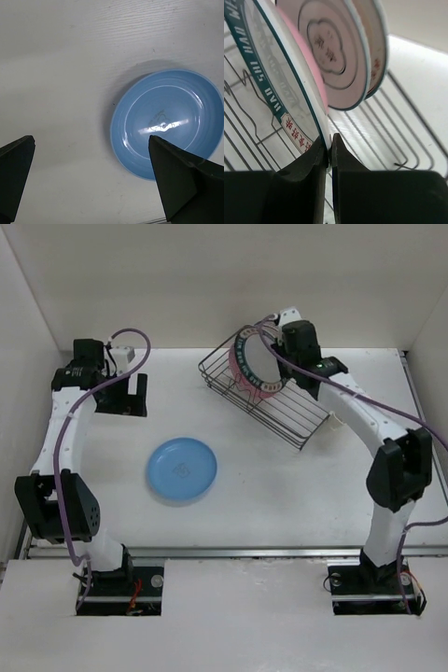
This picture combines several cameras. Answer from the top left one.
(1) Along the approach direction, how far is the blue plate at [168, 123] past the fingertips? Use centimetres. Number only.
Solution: 12.5
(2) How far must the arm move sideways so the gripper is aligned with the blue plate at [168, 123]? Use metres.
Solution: right: 0.131
